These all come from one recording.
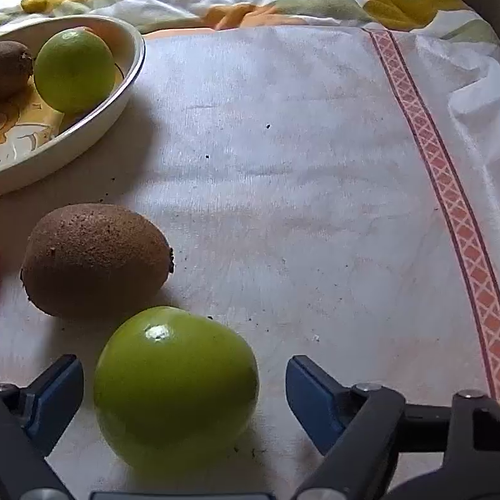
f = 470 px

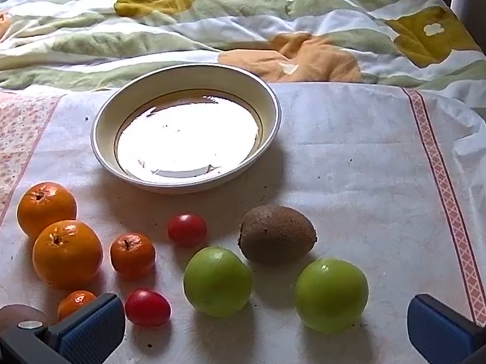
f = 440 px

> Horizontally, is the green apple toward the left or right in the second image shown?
Right.
